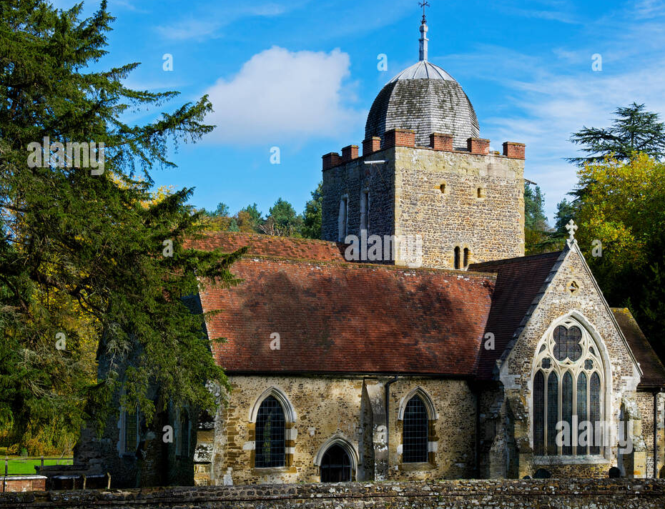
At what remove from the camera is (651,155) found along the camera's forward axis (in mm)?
55311

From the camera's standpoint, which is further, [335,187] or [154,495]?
[335,187]

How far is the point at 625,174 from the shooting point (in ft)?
155

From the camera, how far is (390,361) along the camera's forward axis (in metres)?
25.6

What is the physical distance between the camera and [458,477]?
25570 millimetres

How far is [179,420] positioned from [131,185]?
7310 mm

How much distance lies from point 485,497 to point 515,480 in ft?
2.73

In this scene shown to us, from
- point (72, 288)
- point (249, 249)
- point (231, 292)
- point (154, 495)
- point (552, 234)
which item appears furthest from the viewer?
point (552, 234)

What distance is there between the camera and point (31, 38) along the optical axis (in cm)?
1944

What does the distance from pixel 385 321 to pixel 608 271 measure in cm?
1905

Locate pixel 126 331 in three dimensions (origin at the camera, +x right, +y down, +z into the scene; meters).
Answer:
(-4.49, 1.69, 20.36)

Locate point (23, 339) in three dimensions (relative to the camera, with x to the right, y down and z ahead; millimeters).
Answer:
(-6230, 1720, 18924)

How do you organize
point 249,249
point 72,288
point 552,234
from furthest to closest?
point 552,234 → point 249,249 → point 72,288

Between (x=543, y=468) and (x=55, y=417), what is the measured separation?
14459 mm

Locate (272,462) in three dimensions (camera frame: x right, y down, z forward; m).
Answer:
(-1.56, 5.44, 23.95)

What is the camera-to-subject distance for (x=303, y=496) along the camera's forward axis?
57.3ft

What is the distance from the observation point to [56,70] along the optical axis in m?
18.9

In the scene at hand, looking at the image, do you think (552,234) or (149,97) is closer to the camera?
(149,97)

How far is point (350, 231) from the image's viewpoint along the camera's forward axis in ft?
137

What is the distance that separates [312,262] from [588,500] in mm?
12010

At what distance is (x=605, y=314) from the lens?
2762 centimetres

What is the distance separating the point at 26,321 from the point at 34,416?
2.32 meters

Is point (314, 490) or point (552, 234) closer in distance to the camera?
point (314, 490)
